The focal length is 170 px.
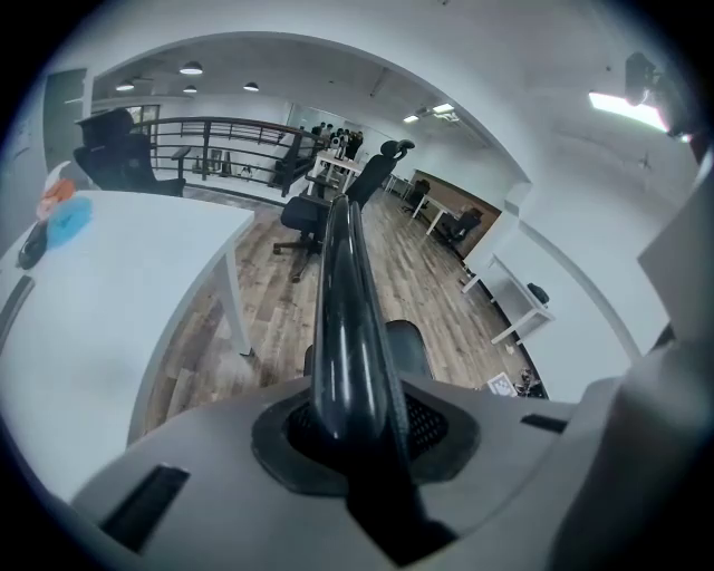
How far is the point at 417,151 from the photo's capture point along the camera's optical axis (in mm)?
5342

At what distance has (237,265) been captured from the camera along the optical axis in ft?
3.819

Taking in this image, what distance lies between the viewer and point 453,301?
6.843 ft

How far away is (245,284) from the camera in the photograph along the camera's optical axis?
1.086 metres

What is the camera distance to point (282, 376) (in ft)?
2.620

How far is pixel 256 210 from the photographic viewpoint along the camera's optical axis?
1.813 m

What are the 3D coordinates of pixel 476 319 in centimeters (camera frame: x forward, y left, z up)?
(202.0, -162.2, -44.2)

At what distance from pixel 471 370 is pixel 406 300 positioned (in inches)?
37.04

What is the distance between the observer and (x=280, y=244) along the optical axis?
1381mm

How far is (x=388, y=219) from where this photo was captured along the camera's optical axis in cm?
353.4

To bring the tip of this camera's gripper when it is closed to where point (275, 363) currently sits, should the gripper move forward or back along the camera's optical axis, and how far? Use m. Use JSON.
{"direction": "forward", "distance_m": 0.720}

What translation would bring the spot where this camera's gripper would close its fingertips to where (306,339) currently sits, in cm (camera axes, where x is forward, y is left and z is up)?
(89.1, 33.6, -27.3)

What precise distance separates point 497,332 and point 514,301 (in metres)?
0.865

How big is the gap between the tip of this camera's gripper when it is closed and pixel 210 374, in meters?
1.013

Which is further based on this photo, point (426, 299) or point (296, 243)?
point (426, 299)

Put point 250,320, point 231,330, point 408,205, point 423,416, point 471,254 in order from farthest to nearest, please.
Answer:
point 408,205 → point 471,254 → point 250,320 → point 231,330 → point 423,416

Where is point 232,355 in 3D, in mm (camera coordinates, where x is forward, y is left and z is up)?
(756, 686, -370)

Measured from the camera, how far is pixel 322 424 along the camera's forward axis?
0.070 m

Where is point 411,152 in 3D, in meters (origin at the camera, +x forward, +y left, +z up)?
(5.405, -2.049, 5.313)

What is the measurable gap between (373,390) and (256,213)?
2.306 meters

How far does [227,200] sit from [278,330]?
6.733 feet

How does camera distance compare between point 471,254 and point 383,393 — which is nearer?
point 383,393

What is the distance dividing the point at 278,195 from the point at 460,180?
460.5 cm

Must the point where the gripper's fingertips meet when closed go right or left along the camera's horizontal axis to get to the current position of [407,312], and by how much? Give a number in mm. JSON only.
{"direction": "right", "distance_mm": 457}

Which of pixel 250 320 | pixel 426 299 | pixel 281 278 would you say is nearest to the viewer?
pixel 250 320

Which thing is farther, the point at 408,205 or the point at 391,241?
the point at 408,205

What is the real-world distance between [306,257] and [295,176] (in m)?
2.057
